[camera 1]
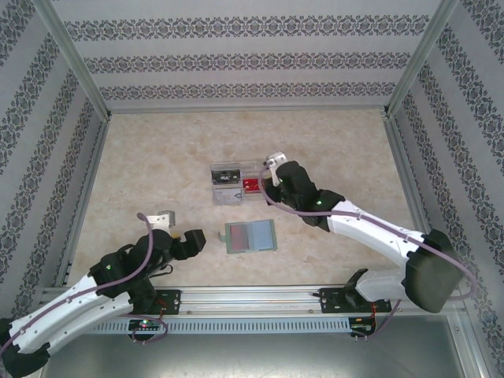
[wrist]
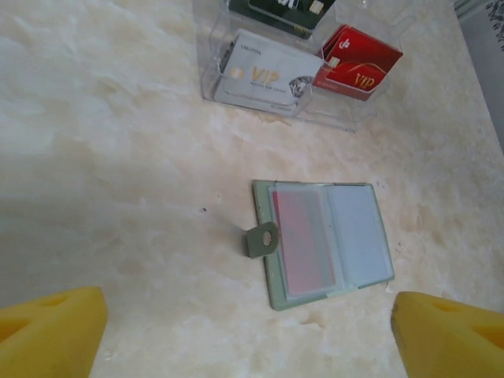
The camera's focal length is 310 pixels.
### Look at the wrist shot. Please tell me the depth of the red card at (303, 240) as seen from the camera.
26.5 cm

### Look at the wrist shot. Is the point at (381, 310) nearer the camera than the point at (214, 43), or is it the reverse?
The point at (214, 43)

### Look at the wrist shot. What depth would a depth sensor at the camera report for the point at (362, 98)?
34.1 cm

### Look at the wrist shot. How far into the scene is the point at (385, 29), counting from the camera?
29.9 cm

